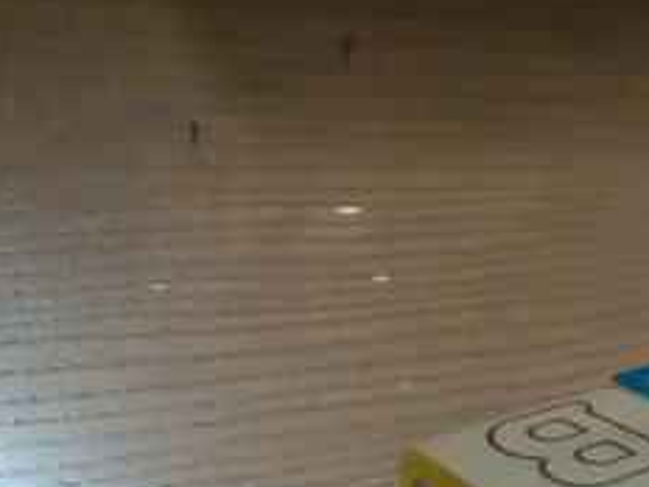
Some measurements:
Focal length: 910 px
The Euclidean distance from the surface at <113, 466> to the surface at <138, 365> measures 2 cm.
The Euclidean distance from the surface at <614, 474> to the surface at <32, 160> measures 12 cm.
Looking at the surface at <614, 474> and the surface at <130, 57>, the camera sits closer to the surface at <614, 474>.
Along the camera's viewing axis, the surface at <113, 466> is 19 cm out.
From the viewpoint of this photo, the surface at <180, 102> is 18 cm away.
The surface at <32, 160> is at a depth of 17 cm.
